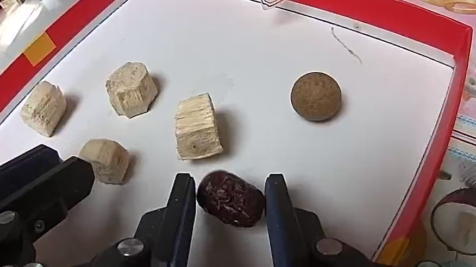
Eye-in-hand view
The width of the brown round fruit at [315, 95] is 2.3 centimeters.
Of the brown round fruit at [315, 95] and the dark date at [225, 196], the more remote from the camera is the brown round fruit.
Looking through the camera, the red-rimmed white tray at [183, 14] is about 23.4 centimeters away.
